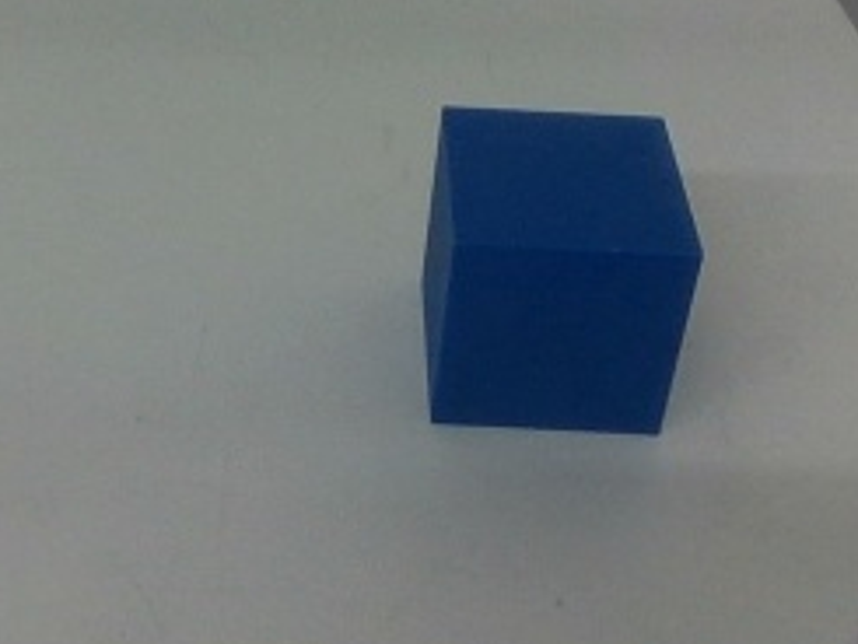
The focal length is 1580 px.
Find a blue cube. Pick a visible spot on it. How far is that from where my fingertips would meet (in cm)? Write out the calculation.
Where the fingertips would meet: pixel (379, 585), depth ≈ 11.9 cm
Blue cube: pixel (565, 243), depth ≈ 30.6 cm
Ahead = object depth - fingertip depth = 30.6 - 11.9 = 18.7 cm
Right of the fingertips ≈ 4.8 cm
Down from the fingertips ≈ -1.6 cm
Total distance = √(ahead² + right² + down²) = √(18.7² + 4.8² + (-1.6)²) = 19.4 cm
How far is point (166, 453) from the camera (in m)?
0.32
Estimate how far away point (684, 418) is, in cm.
34.0
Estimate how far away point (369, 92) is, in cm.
44.4
